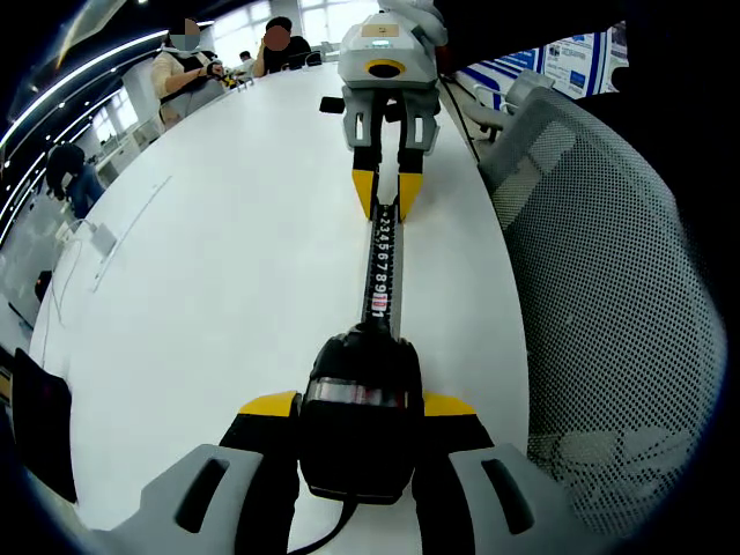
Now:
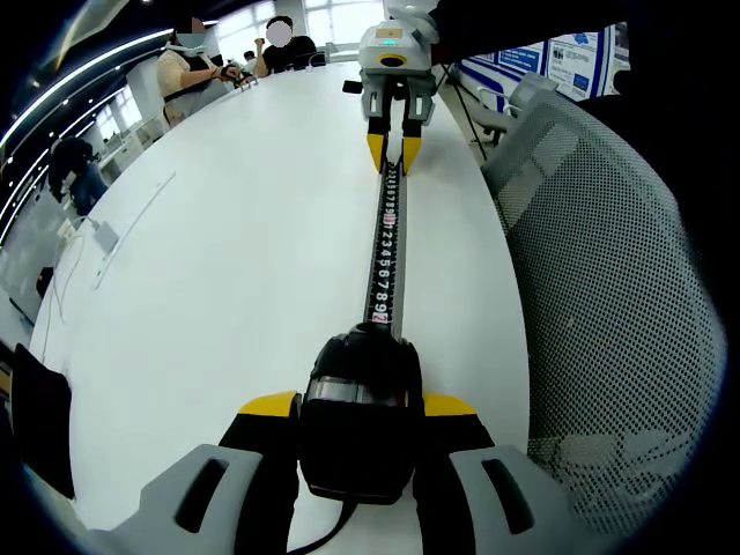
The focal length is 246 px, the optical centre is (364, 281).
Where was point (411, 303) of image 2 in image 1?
[408, 305]
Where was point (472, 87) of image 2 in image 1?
[468, 85]
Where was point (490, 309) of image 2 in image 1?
[488, 307]
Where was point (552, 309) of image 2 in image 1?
[550, 306]
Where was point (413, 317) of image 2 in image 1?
[411, 318]
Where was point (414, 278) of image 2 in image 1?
[411, 277]
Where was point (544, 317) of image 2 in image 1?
[542, 315]
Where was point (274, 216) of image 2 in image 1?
[271, 218]
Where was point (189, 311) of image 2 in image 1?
[187, 314]
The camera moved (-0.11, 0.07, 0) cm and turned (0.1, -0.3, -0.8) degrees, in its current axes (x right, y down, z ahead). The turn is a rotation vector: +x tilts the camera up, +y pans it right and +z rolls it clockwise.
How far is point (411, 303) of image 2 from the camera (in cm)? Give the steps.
Same point in image 1: (408, 305)
Lens distortion: small
Without the rotation = (408, 305) rotated by (-0.1, 0.3, 0.8) degrees = (409, 306)
Shift in y = 306 − 303 = 3 px, too small to triangulate
Estimated depth ≈ 19.0 cm
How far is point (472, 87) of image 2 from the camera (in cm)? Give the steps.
Same point in image 1: (468, 85)
Lens distortion: too large to triangulate
Estimated depth ≈ 216.4 cm
